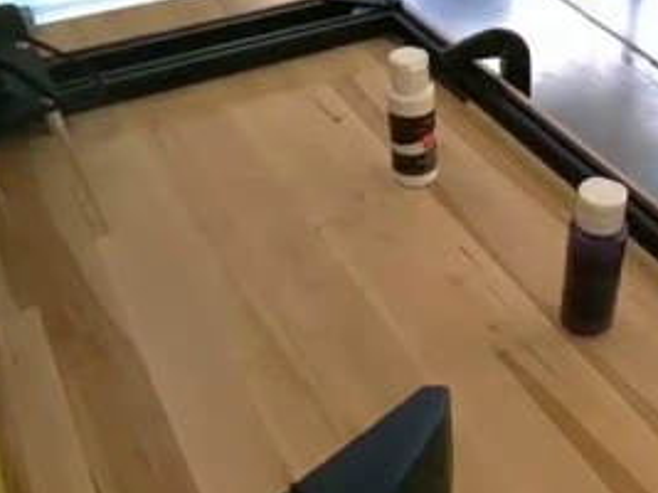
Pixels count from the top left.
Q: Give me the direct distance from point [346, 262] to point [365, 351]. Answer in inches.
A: 3.2 inches
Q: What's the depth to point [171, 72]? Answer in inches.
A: 29.4 inches
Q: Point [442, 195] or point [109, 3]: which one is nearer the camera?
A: point [442, 195]
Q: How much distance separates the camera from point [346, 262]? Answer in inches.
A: 21.5 inches
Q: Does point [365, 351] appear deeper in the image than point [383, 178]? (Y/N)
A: N
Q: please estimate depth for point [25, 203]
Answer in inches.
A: 25.0 inches
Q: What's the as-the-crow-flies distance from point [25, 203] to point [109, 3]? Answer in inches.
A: 98.9 inches
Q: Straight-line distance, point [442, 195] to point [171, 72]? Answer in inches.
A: 11.4 inches
